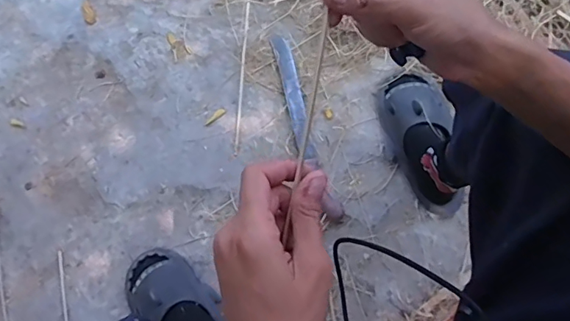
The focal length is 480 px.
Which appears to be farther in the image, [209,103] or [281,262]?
[209,103]

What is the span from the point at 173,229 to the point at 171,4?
0.496m

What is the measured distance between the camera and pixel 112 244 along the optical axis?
0.992 meters

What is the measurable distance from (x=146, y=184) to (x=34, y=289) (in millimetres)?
289

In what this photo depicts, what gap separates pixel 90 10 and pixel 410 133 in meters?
0.756

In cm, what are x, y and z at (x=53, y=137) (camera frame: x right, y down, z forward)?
(-48.8, -5.1, 104.0)

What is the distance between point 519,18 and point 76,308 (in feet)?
3.537

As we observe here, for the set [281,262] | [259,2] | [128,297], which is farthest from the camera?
[259,2]

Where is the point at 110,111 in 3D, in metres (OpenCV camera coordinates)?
(-0.371, -0.106, 1.042)

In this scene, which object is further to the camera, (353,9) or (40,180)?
(40,180)

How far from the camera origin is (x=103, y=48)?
1067 mm

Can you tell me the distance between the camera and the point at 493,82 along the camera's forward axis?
35.5cm

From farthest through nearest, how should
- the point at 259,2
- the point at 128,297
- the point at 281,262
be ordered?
1. the point at 259,2
2. the point at 128,297
3. the point at 281,262

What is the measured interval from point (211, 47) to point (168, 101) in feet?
0.493

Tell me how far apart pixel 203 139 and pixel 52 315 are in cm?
44.0

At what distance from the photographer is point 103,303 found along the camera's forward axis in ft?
3.182

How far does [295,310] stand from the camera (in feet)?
0.989

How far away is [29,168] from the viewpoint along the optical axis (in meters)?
1.028

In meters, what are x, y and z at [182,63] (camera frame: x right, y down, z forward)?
(-0.223, -0.211, 1.046)

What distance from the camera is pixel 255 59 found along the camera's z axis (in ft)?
3.400

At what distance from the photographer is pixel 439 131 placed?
904 mm

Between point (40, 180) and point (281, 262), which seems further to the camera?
point (40, 180)

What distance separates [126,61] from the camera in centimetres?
105.7
